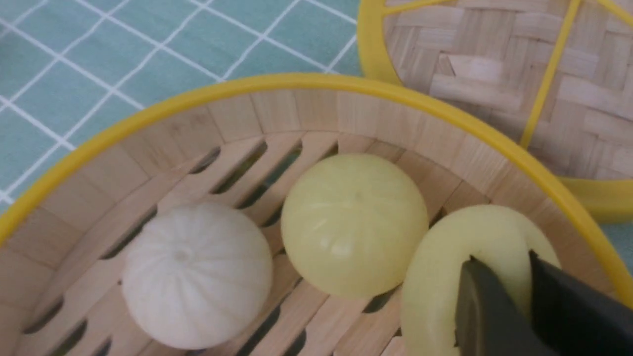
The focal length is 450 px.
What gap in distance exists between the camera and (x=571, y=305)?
87 mm

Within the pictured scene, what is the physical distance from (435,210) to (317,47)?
0.133m

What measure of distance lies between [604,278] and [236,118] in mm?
151

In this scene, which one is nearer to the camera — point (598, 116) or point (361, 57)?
point (598, 116)

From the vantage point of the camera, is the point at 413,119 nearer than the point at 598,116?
Yes

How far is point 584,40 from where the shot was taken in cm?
23.4

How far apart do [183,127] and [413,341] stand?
0.411ft

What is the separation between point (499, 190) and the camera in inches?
6.97

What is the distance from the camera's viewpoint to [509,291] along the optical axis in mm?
102

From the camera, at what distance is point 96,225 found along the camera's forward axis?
0.620ft

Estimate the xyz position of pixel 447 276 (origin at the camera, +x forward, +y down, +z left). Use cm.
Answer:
(11.3, 2.3, -3.1)

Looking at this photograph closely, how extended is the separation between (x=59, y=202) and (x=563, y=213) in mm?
184

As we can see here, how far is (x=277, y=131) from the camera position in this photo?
20.6cm

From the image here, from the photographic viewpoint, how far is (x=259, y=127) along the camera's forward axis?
0.202 metres

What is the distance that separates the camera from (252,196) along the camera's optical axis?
0.199m

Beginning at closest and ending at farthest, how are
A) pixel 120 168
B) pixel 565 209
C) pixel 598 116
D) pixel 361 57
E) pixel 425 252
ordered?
pixel 425 252, pixel 565 209, pixel 120 168, pixel 598 116, pixel 361 57

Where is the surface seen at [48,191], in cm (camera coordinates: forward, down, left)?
(16.4, 0.2, 10.1)

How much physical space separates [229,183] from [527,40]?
6.79 inches

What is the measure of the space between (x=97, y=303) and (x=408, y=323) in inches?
4.90

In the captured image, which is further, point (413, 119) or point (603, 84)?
point (603, 84)

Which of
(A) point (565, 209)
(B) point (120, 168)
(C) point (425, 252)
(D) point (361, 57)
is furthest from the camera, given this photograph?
(D) point (361, 57)

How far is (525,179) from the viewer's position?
6.56 inches

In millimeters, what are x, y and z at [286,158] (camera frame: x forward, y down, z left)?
(207, -13, 18)
